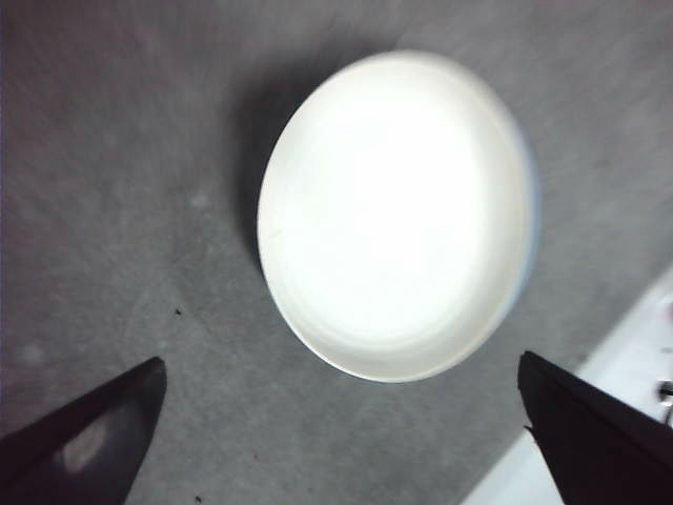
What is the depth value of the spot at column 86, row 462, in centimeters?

The depth is 9.1 centimeters.

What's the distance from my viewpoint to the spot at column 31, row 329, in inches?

It's roughly 10.8 inches from the lens.

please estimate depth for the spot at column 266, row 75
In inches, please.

Close to 12.1 inches.

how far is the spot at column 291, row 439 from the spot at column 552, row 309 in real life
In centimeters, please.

Somewhere around 23.5 centimeters.

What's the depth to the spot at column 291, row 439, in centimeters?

The camera is 33.0 centimeters from the spot at column 291, row 439.

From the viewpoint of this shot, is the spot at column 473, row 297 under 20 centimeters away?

no

